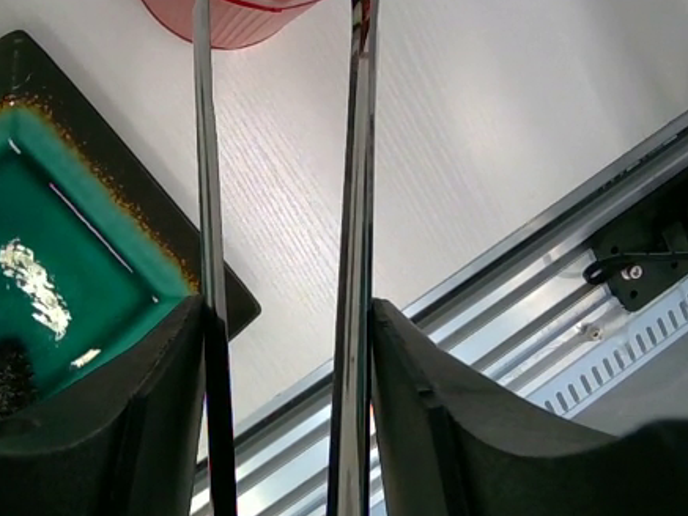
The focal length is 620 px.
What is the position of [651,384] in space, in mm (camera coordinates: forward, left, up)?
(503, -241, -99)

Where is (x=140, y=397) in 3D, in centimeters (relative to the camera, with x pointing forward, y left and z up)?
(8.5, 2.8, -1.9)

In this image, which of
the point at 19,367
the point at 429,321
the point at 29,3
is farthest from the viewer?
the point at 429,321

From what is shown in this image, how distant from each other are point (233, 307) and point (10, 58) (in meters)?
0.18

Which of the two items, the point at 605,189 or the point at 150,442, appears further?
the point at 605,189

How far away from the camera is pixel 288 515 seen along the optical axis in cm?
42.8

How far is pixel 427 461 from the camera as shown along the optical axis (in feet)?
0.28

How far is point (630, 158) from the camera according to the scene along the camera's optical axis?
453 mm

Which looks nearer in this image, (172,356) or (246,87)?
(172,356)

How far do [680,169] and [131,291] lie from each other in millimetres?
395

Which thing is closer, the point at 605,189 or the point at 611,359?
the point at 605,189

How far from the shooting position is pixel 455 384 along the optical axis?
0.308ft

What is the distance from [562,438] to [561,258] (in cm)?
40.5

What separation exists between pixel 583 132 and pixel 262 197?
0.757 ft

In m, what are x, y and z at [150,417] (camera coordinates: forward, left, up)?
(0.085, 0.027, -0.022)

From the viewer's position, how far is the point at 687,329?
1.643 feet

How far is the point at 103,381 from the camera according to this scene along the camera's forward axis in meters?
0.09

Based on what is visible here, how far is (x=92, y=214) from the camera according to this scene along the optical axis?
335mm

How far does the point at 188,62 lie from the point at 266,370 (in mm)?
198

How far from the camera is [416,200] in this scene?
408 millimetres

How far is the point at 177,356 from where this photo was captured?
0.10m

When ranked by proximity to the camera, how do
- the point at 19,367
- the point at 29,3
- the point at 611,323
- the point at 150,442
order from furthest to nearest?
the point at 611,323, the point at 19,367, the point at 29,3, the point at 150,442

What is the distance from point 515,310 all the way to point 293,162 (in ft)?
0.64
